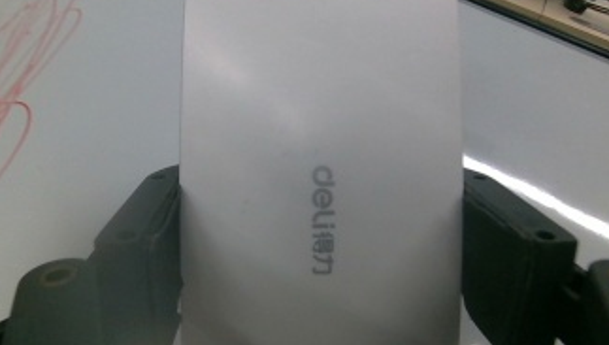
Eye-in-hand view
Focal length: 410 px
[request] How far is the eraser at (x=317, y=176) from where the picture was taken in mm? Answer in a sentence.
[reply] From the lens, the eraser at (x=317, y=176) is about 83 millimetres away.
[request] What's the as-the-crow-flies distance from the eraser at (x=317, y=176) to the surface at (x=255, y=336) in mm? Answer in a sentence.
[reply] The vector from the eraser at (x=317, y=176) to the surface at (x=255, y=336) has a length of 35 millimetres.
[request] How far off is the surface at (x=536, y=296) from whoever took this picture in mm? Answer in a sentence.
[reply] Measured from the camera, the surface at (x=536, y=296) is 71 millimetres away.
